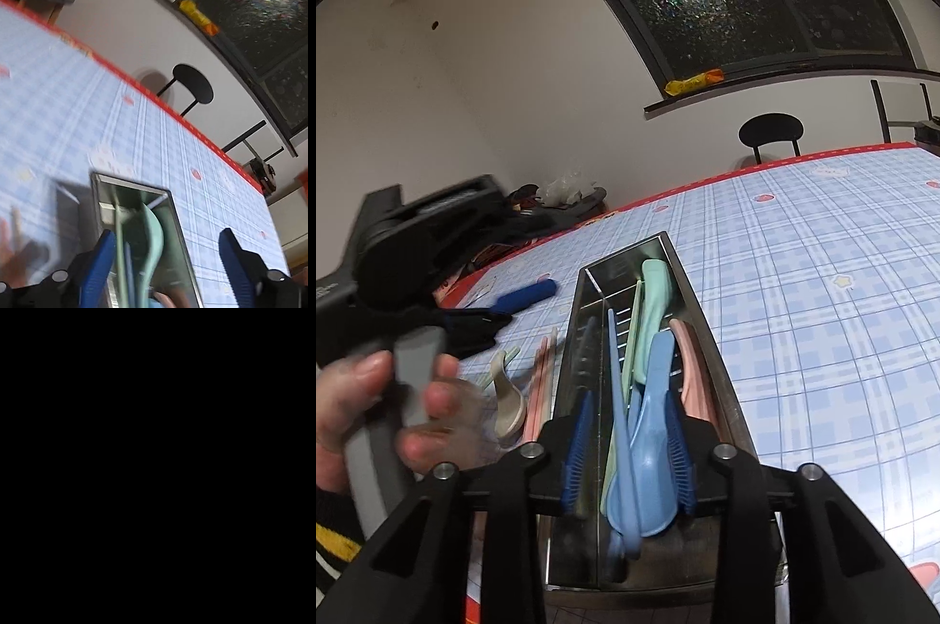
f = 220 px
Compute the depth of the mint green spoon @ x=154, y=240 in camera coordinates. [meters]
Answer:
roughly 0.189 meters
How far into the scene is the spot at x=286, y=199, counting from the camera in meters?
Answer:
roughly 1.668 meters
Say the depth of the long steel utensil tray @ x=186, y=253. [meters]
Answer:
roughly 0.187 meters
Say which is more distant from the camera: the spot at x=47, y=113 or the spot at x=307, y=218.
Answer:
the spot at x=307, y=218
